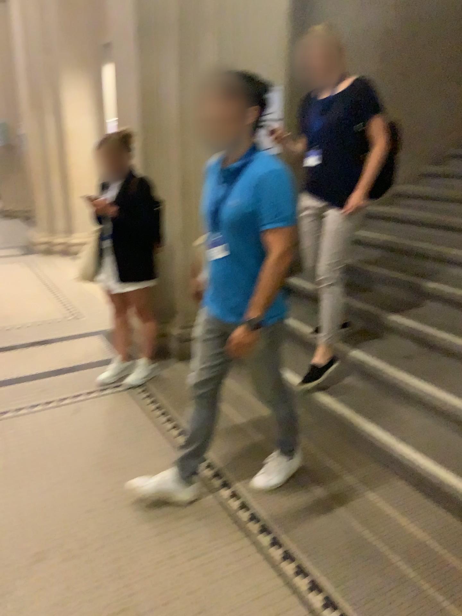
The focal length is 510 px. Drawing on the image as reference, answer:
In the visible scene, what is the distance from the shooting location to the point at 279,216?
6.18ft

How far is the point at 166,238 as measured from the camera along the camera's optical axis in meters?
3.31

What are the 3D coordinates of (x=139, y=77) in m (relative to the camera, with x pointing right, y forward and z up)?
(-0.59, 3.36, 1.47)

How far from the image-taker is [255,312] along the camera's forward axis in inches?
75.0

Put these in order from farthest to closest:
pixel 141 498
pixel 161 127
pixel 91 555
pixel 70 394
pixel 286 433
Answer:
pixel 161 127
pixel 70 394
pixel 286 433
pixel 141 498
pixel 91 555

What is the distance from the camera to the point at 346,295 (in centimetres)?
354

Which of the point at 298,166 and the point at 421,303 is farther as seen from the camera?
the point at 421,303

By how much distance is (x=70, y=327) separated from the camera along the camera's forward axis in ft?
13.7

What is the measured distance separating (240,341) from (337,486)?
0.83 metres

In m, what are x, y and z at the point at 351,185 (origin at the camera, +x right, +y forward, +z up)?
(0.66, 2.77, 0.63)

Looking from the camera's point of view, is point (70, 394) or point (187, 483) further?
point (70, 394)

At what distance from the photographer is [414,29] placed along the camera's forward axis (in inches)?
162

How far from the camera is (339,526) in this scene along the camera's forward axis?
6.66 feet

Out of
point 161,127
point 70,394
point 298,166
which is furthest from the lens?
point 161,127

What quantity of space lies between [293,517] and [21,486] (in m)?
1.20

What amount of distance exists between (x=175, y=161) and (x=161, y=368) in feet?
4.49

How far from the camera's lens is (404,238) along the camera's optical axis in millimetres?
3822

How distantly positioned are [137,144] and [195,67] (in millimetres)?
636

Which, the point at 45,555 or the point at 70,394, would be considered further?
the point at 70,394

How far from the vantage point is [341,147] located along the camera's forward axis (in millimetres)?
2699

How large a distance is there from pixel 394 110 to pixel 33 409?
3.70 meters

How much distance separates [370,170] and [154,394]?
179 cm

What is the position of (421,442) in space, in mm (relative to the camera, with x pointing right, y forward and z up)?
(893, 2385, -662)
